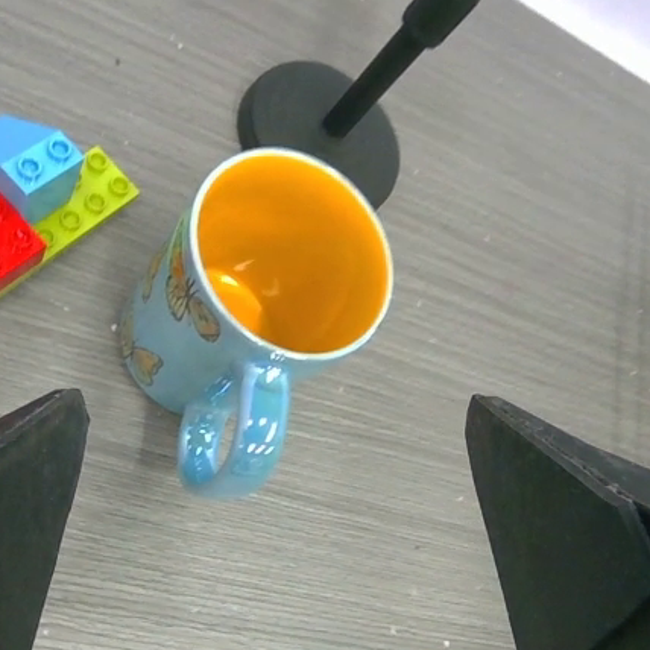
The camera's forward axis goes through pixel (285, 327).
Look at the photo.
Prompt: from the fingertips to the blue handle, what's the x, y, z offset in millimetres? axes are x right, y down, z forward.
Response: (-9, 5, 82)

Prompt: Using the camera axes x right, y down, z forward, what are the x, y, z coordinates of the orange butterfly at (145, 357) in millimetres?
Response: (-62, 13, 288)

